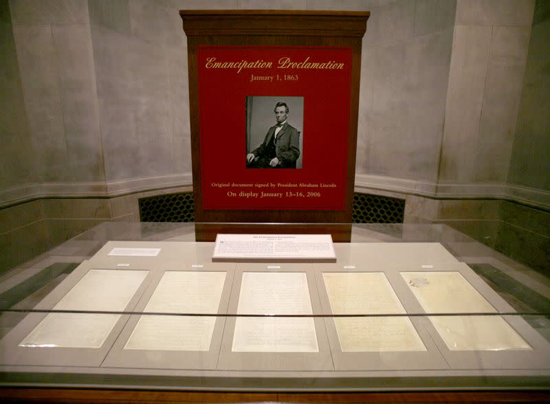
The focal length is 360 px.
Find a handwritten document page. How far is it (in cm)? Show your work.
Position in the image: (88, 299)
Opposite edges: (19, 345), (147, 271)
Size in the image = √((147 - 19)² + (345 - 271)²) = 148 px
Actual size ≈ 41.1 cm
Distance = focal length × actual size / size in the image = 360 × 41.1 / 148 = 100.0 cm
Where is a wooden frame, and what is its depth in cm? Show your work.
Position in the image: (269, 37)
Opposite edges: (271, 231), (275, 10)
Size in the image = √((275 - 271)² + (231 - 10)²) = 221 px
Actual size ≈ 77.9 cm
Distance = focal length × actual size / size in the image = 360 × 77.9 / 221 = 126.9 cm
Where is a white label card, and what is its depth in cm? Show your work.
Position in the image: (274, 247)
Opposite edges: (215, 247), (333, 247)
Size in the image = 333 - 215 = 118 px
Actual size ≈ 42.5 cm
Distance = focal length × actual size / size in the image = 360 × 42.5 / 118 = 129.7 cm
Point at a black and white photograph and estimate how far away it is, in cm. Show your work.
Position in the image: (274, 132)
Opposite edges: (273, 167), (275, 97)
Size in the image = √((275 - 273)² + (167 - 97)²) = 70 px
Actual size ≈ 26.2 cm
Distance = focal length × actual size / size in the image = 360 × 26.2 / 70 = 134.7 cm
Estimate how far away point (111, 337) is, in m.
0.936
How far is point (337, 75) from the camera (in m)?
1.317
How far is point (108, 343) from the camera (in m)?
0.928
